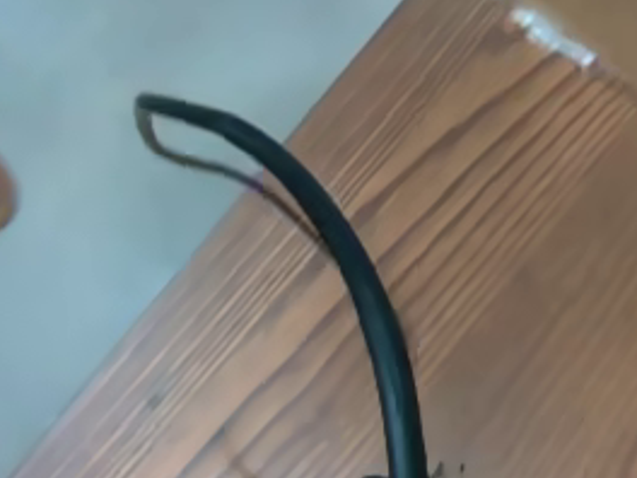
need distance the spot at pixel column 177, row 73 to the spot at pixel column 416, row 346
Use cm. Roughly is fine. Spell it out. Ninety-three centimetres
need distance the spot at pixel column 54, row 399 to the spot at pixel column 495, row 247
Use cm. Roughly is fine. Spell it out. Ninety-two centimetres
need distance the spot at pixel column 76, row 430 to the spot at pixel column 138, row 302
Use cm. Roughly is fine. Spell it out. Seventy-eight centimetres
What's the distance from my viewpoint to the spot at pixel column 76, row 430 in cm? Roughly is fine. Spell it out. Forty-two centimetres
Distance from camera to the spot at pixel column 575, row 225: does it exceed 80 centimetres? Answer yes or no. No
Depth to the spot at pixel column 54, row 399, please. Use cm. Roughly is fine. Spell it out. One hundred eighteen centimetres
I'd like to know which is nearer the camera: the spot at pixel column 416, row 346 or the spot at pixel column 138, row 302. The spot at pixel column 416, row 346
